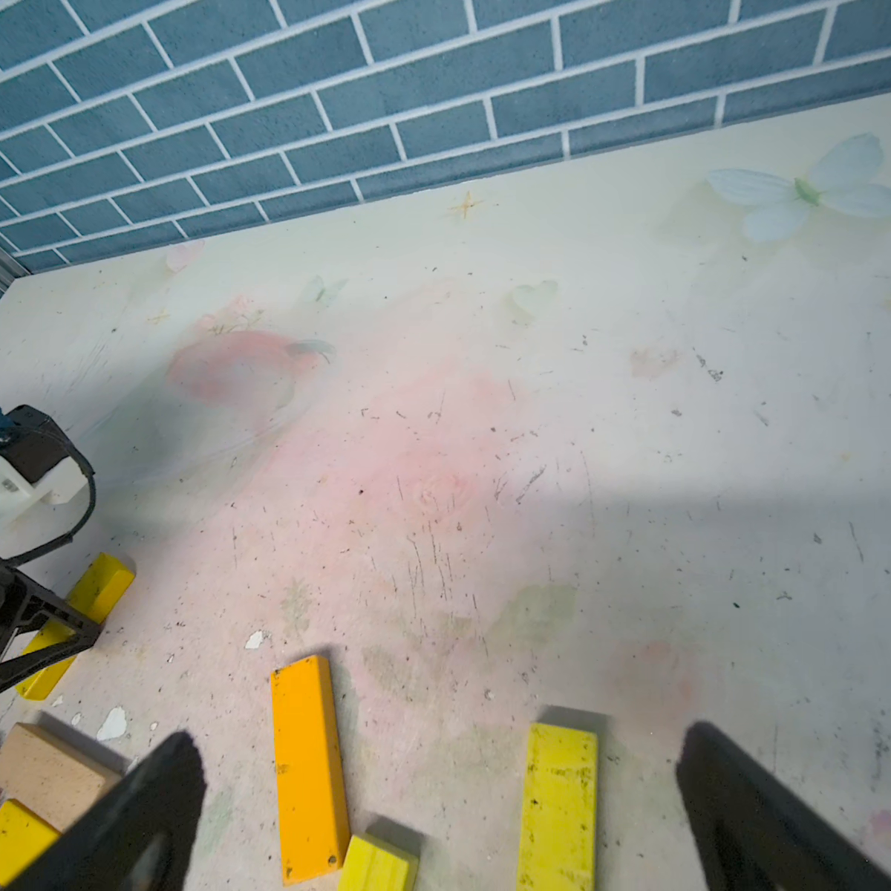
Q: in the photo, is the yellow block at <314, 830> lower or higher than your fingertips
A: lower
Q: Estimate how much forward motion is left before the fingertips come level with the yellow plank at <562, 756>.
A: 7.8 cm
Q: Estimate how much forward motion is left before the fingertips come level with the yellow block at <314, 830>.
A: 7.3 cm
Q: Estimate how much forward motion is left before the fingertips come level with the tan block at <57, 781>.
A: 11.5 cm
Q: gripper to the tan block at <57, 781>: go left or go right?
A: left
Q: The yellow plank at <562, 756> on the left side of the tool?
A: nope
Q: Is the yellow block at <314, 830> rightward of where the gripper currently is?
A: nope
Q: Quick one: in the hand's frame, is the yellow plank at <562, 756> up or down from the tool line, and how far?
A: down: 11.5 cm
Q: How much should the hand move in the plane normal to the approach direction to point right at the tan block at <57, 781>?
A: left: 21.3 cm and down: 19.4 cm
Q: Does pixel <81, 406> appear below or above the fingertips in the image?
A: above
